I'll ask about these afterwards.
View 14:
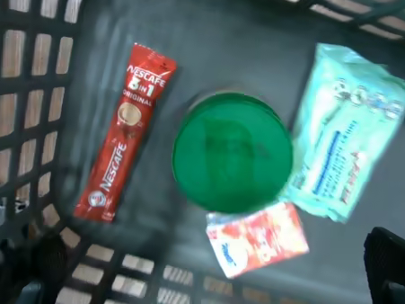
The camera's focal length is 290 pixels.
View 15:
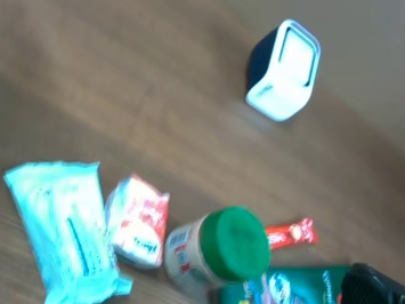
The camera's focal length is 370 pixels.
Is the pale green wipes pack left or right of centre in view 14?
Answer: Right.
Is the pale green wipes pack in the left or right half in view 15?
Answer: Left.
